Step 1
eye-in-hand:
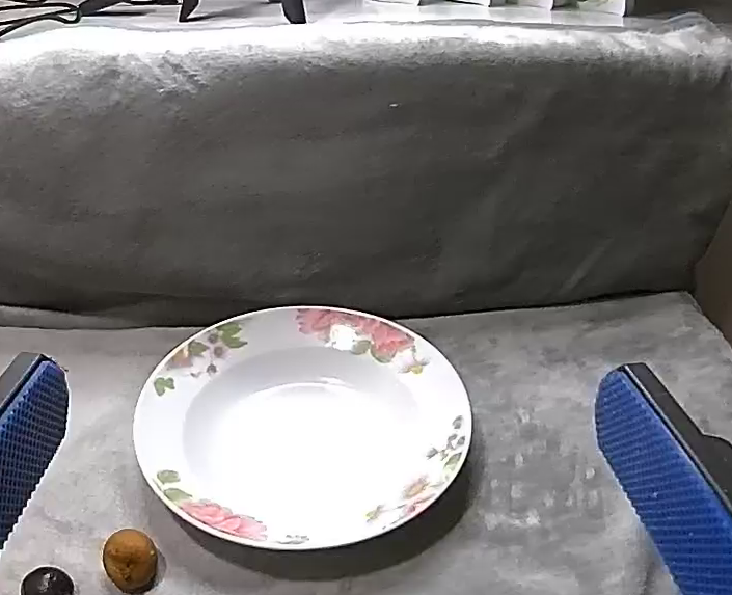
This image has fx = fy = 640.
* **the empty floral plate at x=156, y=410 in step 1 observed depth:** 34.1 cm.
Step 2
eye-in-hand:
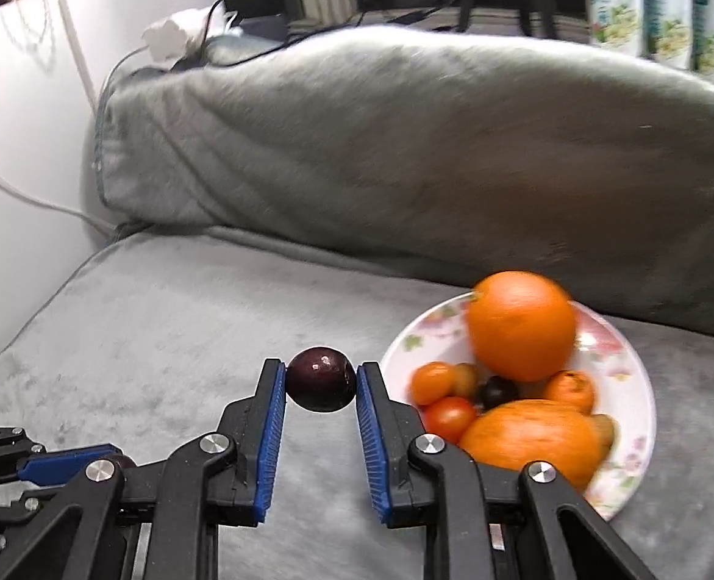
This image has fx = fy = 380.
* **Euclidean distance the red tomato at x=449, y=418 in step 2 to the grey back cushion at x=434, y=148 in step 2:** 16.9 cm.
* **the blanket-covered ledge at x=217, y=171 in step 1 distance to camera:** 37.2 cm.
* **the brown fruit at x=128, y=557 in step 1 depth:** 27.0 cm.
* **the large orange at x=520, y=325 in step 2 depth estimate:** 19.3 cm.
